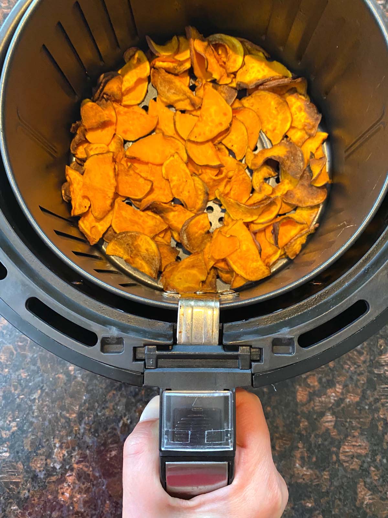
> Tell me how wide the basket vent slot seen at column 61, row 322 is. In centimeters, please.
Approximately 0.9 centimetres
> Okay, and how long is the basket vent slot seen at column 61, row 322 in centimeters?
Approximately 4.5 centimetres
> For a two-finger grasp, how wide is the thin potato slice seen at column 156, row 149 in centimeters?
Approximately 2.3 centimetres
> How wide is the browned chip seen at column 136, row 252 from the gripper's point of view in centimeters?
Approximately 2.3 centimetres
